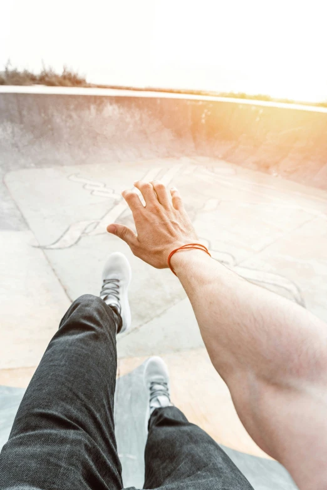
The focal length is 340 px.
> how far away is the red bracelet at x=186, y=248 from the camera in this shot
Approx. 21.6 inches
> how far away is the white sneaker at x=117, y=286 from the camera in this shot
Approx. 38.1 inches
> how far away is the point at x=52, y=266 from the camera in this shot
Approx. 44.8 inches
